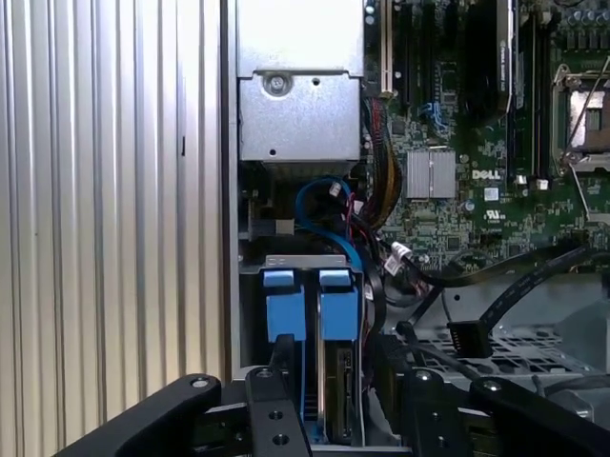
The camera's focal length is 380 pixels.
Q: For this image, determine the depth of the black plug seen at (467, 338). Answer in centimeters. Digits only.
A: 15.1
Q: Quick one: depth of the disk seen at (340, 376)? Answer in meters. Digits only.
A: 0.214
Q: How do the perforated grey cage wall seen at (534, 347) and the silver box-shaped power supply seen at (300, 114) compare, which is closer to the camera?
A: silver box-shaped power supply
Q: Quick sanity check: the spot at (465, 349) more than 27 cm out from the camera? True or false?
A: false
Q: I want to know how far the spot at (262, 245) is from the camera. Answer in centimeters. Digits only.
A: 24.2
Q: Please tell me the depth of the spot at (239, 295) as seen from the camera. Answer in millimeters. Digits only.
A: 206
